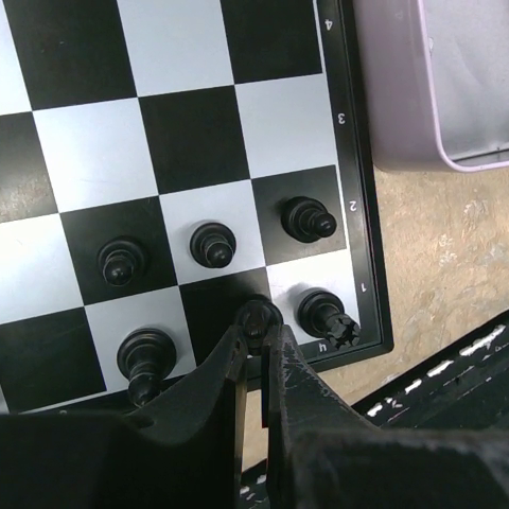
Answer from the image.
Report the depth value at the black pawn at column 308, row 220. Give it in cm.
16 cm

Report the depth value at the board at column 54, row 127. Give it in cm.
14 cm

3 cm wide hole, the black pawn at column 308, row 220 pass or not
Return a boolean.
True

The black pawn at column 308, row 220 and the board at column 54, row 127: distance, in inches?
3 in

